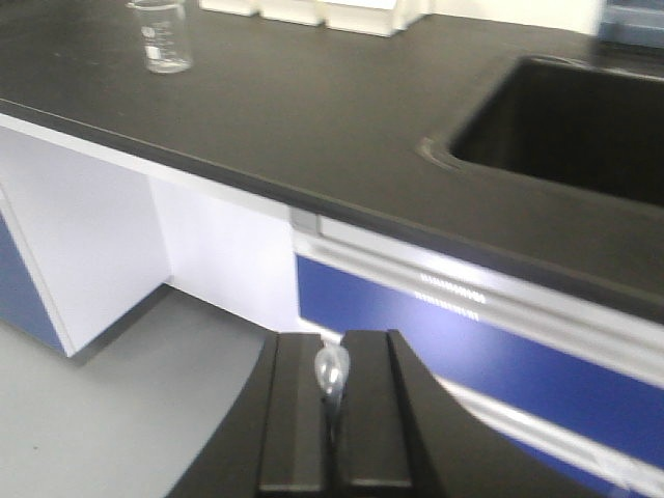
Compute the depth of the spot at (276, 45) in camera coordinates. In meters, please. roughly 0.923 m
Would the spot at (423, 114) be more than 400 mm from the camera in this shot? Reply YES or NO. YES
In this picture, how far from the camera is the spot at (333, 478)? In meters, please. roughly 0.083 m
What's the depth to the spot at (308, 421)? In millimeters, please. roughly 92 mm
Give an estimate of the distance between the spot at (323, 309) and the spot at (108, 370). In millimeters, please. roughly 893 mm
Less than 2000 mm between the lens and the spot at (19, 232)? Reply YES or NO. YES
